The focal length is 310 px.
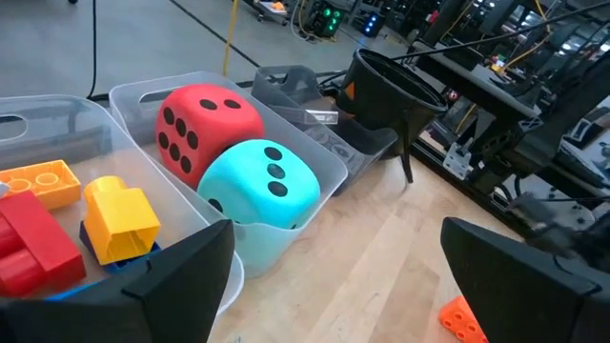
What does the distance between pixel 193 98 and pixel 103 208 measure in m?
0.130

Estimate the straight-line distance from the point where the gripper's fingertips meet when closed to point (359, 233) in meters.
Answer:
0.282

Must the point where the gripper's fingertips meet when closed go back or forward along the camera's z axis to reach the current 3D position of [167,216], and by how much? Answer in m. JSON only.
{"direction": "forward", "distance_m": 0.108}

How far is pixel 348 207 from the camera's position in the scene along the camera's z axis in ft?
1.346

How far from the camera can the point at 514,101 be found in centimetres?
83.5

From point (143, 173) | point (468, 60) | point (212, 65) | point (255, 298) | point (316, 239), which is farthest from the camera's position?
point (212, 65)

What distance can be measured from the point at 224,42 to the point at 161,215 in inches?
116.91

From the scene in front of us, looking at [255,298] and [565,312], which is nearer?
[565,312]

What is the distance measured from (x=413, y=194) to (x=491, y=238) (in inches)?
17.59

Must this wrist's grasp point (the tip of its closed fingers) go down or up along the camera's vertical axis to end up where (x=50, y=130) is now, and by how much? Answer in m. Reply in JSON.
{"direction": "up", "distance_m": 0.053}

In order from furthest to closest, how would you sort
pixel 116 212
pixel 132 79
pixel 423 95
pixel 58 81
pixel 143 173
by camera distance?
1. pixel 132 79
2. pixel 58 81
3. pixel 423 95
4. pixel 143 173
5. pixel 116 212

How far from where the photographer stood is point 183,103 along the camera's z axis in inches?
10.93

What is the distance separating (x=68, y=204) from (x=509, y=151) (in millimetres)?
630

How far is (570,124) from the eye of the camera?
504mm

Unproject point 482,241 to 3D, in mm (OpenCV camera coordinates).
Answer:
(49, 19, 85)

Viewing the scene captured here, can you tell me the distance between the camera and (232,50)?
2.770m

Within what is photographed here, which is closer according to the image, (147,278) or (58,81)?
(147,278)

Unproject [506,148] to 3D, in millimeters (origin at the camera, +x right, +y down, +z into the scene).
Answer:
(358, -48, 552)

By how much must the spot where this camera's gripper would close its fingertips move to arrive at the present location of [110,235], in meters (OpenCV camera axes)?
(-0.130, 0.018, 0.076)

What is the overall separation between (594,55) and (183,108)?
606mm

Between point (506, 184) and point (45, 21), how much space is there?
256.1 centimetres

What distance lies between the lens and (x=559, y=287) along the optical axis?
0.062 meters

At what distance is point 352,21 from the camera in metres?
5.025

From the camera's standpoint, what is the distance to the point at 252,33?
3.248m

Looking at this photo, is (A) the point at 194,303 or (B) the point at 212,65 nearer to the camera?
(A) the point at 194,303

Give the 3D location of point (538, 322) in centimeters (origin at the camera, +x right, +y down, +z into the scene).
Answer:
(5.1, 3.3, 6.8)

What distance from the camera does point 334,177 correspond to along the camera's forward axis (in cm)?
31.3
